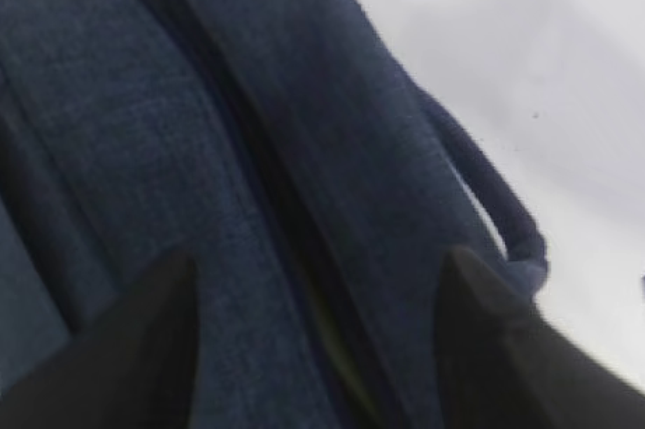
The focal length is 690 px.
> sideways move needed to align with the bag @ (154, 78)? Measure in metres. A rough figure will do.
Left 0.04 m.
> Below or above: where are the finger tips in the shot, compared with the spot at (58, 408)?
Above.
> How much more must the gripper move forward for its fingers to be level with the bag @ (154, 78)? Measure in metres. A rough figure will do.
Roughly 0.06 m.
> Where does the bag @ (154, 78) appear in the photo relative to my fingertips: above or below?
Above.
